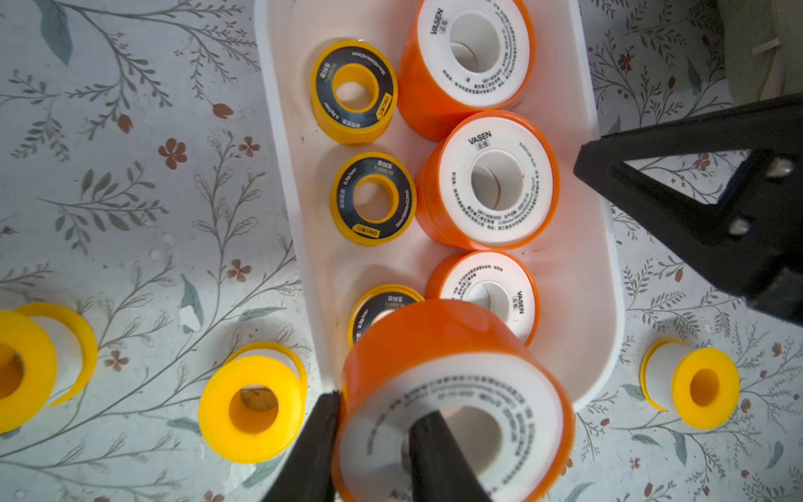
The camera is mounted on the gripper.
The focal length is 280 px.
Question: Suppose a sound pulse were emitted from the camera. Which would it hit later, the yellow spool at (349,61) or the orange spool at (464,364)?
Answer: The yellow spool

Question: To bring the camera into contact with one of the orange spool at (464,364) or the yellow spool at (349,61), which needs less travel?
Answer: The orange spool

